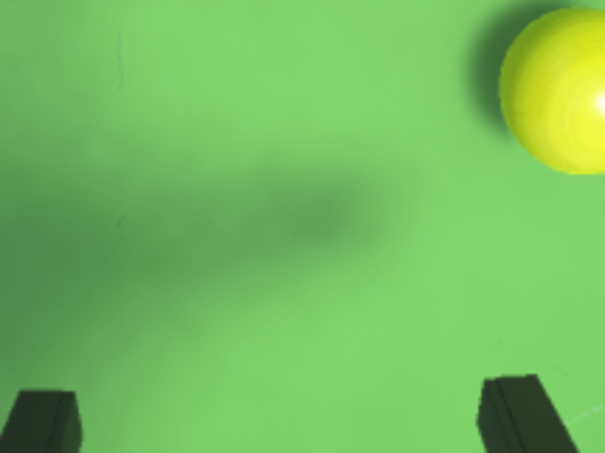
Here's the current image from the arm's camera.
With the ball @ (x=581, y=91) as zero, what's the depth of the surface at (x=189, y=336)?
8 centimeters
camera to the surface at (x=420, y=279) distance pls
25 centimeters
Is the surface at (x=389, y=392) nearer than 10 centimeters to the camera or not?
No
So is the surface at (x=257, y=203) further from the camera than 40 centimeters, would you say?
No
